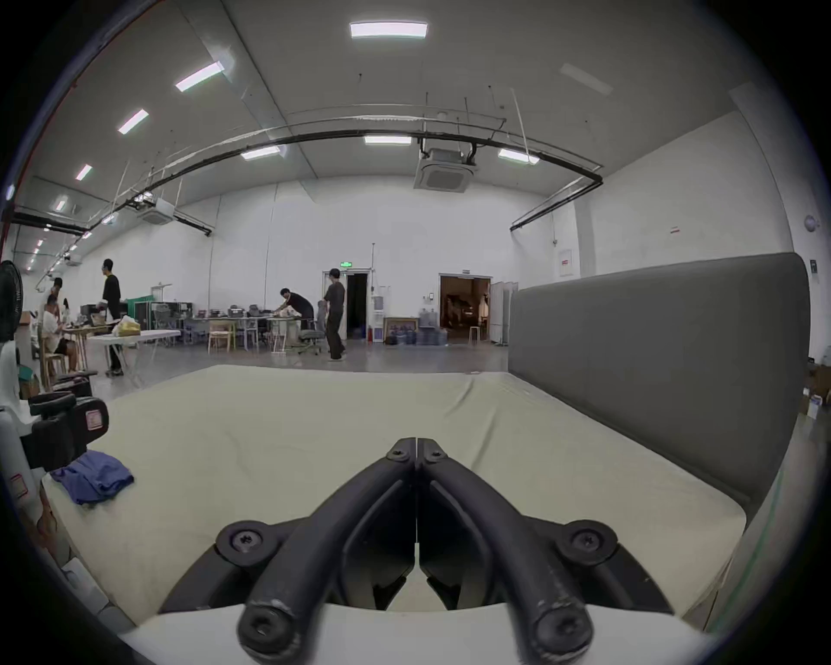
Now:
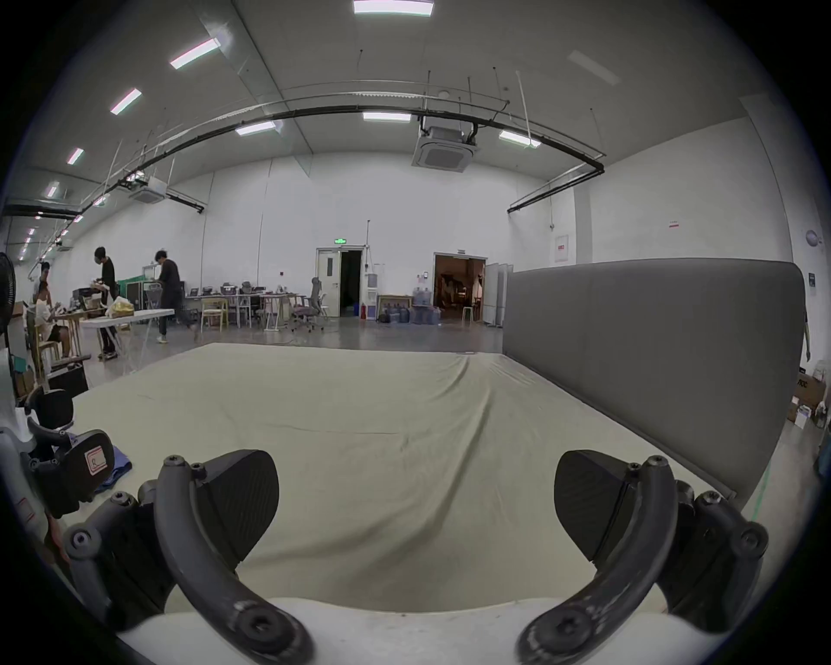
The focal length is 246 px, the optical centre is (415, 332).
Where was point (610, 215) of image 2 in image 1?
[611, 227]
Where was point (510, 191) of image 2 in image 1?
[511, 209]
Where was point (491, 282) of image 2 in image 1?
[496, 301]
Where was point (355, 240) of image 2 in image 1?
[360, 263]
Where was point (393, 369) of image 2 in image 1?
[397, 391]
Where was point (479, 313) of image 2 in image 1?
[486, 332]
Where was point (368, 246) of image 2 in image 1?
[373, 269]
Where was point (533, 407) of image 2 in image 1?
[539, 424]
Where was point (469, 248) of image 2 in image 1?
[473, 268]
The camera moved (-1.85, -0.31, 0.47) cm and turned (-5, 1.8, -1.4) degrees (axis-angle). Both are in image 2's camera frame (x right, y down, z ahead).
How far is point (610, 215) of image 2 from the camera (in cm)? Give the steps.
Match in image 1: (611, 227)
Lens distortion: too large to triangulate
Depth by eye ≈ 518.9 cm
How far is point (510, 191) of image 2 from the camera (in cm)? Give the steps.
Match in image 1: (511, 209)
Lens distortion: too large to triangulate
Depth by eye ≈ 685.3 cm
